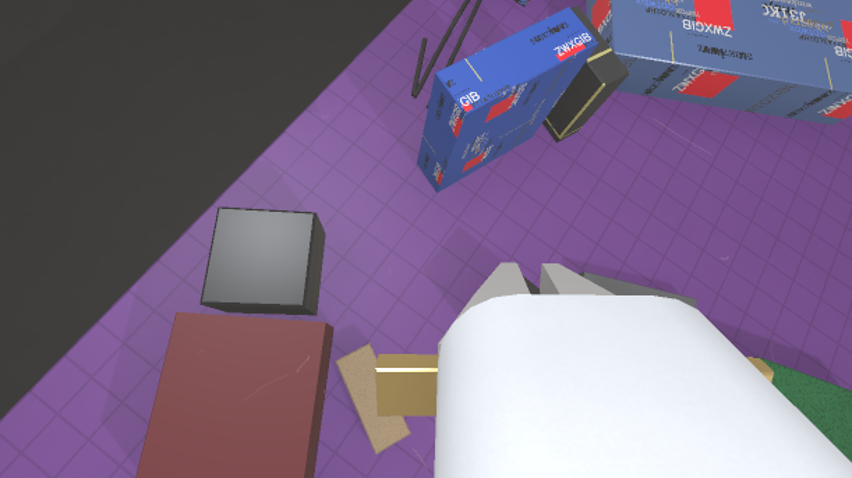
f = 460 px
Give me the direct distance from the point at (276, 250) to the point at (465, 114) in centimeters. 11.8
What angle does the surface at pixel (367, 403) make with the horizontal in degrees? 0
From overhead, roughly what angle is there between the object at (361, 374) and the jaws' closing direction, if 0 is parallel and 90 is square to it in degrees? 62
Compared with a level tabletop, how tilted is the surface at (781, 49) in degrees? 0
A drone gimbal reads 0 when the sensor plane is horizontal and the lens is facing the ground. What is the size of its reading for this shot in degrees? 15
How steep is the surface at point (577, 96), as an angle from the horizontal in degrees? 90
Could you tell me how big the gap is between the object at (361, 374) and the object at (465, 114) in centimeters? 10.4
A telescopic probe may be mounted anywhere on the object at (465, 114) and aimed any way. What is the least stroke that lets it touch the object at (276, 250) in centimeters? 7.5
